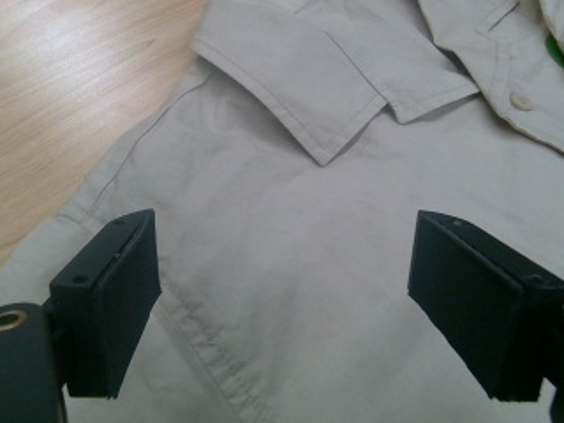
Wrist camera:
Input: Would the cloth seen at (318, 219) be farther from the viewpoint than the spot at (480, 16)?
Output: No.
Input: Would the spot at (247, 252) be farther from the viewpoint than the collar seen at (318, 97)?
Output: No.
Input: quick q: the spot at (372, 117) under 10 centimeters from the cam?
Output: No.
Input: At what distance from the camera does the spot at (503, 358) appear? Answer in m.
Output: Approximately 0.071 meters.
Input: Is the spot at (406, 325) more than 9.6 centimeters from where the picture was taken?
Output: Yes.
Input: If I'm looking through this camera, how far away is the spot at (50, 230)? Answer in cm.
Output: Approximately 13.3 centimeters.
